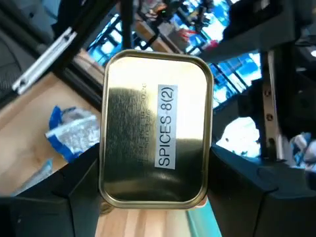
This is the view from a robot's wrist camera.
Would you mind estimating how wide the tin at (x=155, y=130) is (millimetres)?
Close to 46 millimetres.
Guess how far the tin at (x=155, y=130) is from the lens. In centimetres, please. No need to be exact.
Estimated at 9 centimetres.
